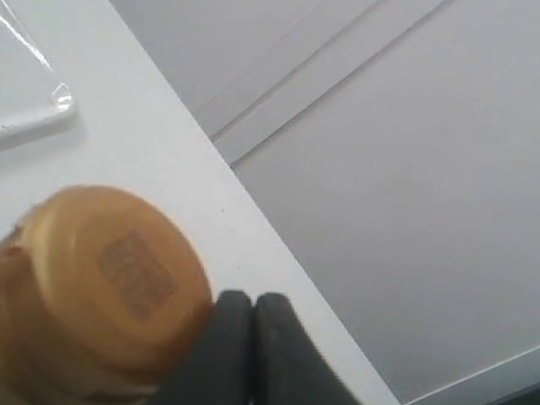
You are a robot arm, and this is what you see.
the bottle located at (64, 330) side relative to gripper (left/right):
left
